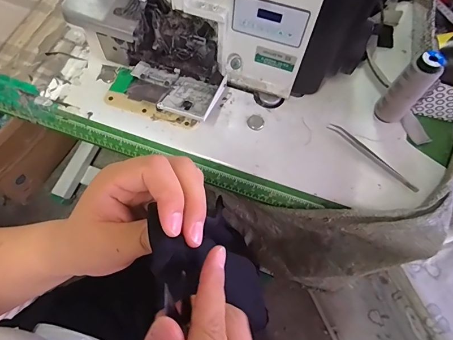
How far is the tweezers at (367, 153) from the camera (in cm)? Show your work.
Edges: (329, 124), (418, 190)
Physical span parallel to the image plane ≈ 15.4 cm
Apparent span = √((418 − 329)² + (190 − 124)²) = 111 px
Focal length ≈ 320 px
Depth = focal length × physical span ÷ apparent span = 320 × 15.4 ÷ 111 = 44.4 cm
